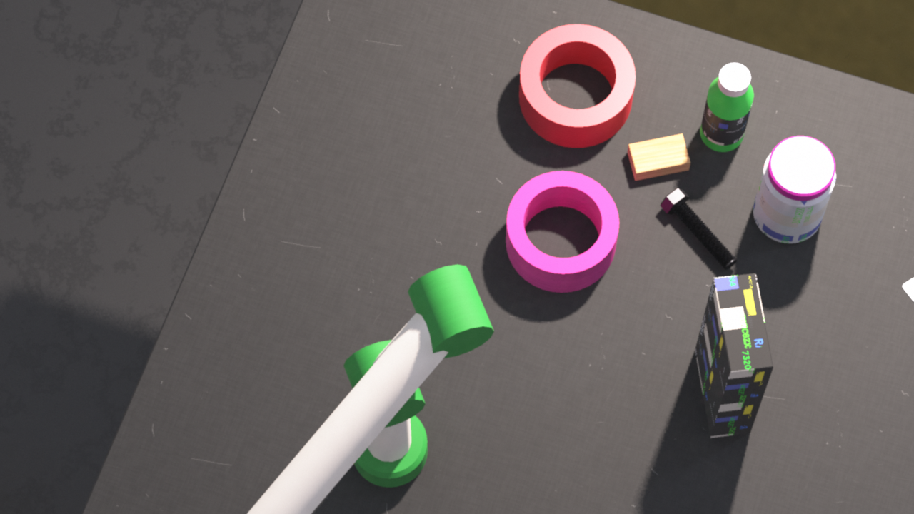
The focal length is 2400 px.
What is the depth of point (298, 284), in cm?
233.6
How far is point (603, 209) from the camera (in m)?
2.31
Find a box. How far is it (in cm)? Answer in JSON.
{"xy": [733, 355], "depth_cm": 211.4}
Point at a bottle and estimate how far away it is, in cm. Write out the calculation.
Pixel: (727, 108)
Opposite edges: (706, 102), (749, 112)
Apparent span = √((749 − 706)² + (112 − 102)²) = 44 px
Physical span ≈ 4.3 cm
Distance from the camera = focal length × physical span ÷ apparent span = 2400 × 4.3 ÷ 44 = 234.5 cm
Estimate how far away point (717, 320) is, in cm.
214.9
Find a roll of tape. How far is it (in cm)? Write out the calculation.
Pixel: (587, 53)
Opposite edges: (569, 147), (583, 25)
Apparent span = √((583 − 569)² + (147 − 25)²) = 123 px
Physical span ≈ 12.3 cm
Distance from the camera = focal length × physical span ÷ apparent span = 2400 × 12.3 ÷ 123 = 240.0 cm
